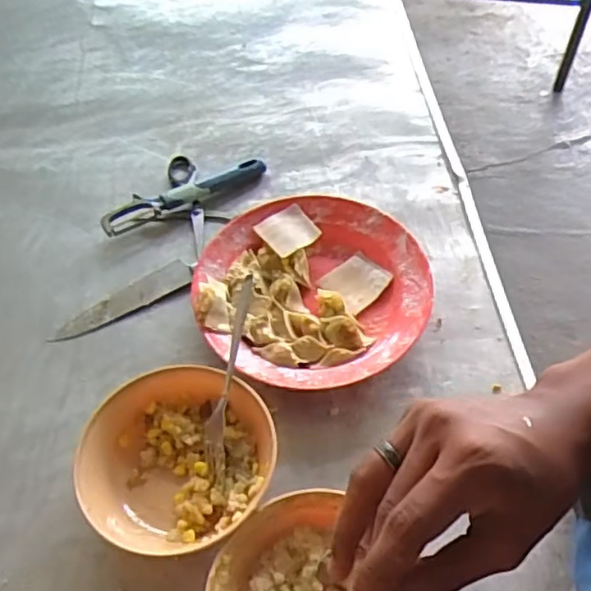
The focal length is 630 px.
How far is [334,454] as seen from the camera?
1.686ft

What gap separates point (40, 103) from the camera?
74.9 cm

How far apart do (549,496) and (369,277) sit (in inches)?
13.15

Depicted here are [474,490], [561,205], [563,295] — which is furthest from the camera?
[561,205]

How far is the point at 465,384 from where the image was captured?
55.0cm

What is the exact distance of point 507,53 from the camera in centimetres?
188.7

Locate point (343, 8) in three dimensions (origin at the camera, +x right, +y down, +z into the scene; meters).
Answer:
(0.063, -0.376, 0.830)

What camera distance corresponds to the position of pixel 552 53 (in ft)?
6.255

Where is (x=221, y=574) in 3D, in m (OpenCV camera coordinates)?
(-0.049, 0.186, 0.422)

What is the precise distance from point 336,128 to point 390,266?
21.1 cm

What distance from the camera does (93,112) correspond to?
74.7 centimetres

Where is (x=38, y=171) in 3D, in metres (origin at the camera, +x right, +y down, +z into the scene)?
(-0.284, -0.136, 0.700)

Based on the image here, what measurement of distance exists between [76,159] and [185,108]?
0.144m

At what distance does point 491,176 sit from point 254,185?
1.116 meters

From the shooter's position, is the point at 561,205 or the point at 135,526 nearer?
the point at 135,526

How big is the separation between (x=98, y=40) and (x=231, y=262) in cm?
40.4

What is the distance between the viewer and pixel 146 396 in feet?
1.662

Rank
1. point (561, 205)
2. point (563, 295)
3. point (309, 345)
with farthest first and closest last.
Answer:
point (561, 205) > point (563, 295) > point (309, 345)

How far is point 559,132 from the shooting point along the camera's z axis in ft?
5.649

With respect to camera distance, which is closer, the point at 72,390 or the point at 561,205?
the point at 72,390

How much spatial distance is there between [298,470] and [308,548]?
0.069m

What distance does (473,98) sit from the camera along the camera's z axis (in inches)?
70.15

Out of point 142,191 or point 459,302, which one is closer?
point 459,302
